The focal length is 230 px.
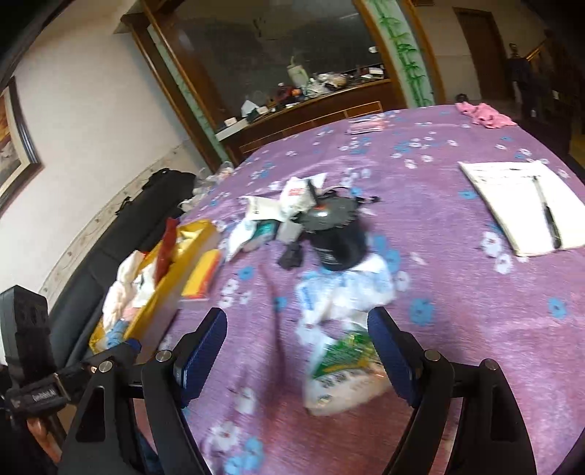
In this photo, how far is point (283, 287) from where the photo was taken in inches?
9.77

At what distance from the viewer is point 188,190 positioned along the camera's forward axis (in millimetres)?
1430

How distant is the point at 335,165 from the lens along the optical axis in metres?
0.392

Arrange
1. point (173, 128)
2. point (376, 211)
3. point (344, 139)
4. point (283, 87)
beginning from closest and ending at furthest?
1. point (376, 211)
2. point (344, 139)
3. point (283, 87)
4. point (173, 128)

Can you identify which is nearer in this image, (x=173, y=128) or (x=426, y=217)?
(x=426, y=217)

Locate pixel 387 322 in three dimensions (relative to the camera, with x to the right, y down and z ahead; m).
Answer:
(0.041, 0.032, 0.092)

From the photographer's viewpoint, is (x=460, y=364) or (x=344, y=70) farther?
(x=344, y=70)

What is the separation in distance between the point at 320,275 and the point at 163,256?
0.808 ft

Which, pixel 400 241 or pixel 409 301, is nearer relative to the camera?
pixel 409 301

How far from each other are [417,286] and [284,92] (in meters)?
1.414

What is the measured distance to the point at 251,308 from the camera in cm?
24.6

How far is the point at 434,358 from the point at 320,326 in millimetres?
135

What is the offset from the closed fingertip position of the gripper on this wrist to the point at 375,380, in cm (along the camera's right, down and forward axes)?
(5.4, 5.3, 0.2)

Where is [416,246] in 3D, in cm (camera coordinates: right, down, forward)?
(12.5, -0.5, 20.9)

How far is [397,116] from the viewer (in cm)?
53.8

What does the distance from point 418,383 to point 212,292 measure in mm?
289

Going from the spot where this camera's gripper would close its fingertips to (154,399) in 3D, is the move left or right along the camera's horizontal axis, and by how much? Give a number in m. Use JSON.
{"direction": "left", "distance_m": 0.045}

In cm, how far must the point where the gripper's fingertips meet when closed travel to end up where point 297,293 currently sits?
10.4

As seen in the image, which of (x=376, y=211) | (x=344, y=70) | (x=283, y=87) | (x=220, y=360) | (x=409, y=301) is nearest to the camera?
(x=409, y=301)

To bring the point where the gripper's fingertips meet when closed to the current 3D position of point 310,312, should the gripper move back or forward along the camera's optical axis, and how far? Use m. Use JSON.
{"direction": "forward", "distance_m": 0.063}

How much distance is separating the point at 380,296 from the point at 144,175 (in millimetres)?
1795

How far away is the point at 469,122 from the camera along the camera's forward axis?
1.206ft

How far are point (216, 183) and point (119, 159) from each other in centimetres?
84.5

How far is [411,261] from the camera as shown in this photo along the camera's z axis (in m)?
0.200

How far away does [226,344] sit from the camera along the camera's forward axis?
22.0cm

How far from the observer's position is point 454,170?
0.874ft

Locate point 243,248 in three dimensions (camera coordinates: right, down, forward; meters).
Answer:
(-0.078, -0.004, 0.331)
